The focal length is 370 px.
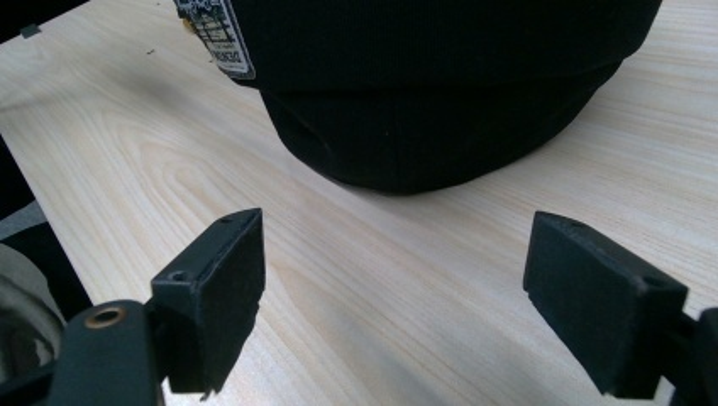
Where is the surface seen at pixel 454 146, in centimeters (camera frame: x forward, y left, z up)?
(13.9, -3.6, 2.1)

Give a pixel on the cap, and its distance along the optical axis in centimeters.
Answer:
(424, 87), 11.8 centimeters

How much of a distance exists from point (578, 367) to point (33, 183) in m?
0.325

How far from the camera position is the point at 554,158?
161 mm

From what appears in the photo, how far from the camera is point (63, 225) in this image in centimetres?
21.2

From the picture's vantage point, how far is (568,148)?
0.535 feet

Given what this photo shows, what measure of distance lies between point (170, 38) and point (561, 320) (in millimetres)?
413

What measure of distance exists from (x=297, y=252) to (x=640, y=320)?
0.123 m

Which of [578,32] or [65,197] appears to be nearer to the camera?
[578,32]

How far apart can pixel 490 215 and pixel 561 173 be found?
37mm

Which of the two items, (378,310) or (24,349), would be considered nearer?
(378,310)

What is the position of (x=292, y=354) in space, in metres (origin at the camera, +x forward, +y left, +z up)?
(0.132, 0.024, -0.055)

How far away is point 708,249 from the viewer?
12.3 centimetres

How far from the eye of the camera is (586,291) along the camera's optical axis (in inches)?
2.93

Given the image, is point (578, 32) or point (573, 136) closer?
point (578, 32)

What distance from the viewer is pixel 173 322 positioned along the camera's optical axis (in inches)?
2.49

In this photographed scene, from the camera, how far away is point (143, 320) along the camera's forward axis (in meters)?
0.058

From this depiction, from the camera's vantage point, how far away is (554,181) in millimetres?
153
